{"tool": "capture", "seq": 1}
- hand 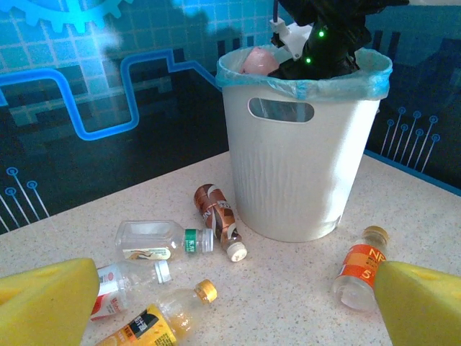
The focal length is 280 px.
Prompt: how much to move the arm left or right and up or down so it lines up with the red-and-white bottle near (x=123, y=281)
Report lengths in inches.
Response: 6.2 in to the left, 9.7 in down

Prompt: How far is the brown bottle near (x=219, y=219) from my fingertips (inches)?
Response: 16.5 in

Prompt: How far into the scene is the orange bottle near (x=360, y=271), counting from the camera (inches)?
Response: 15.1 in

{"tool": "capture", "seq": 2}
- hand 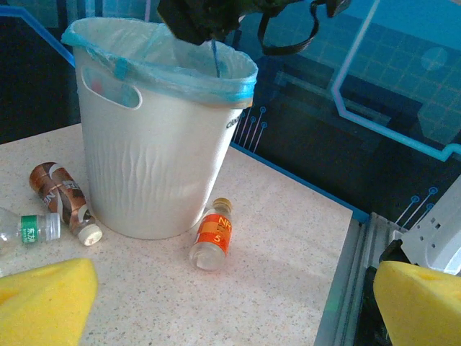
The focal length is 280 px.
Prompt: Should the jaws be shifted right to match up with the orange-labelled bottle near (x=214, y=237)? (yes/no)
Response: No

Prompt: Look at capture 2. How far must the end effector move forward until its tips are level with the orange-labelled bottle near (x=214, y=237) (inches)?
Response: 11.1 in

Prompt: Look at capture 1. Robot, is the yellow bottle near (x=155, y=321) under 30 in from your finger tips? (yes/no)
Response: Yes

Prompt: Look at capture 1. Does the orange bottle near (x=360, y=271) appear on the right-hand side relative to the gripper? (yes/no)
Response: Yes

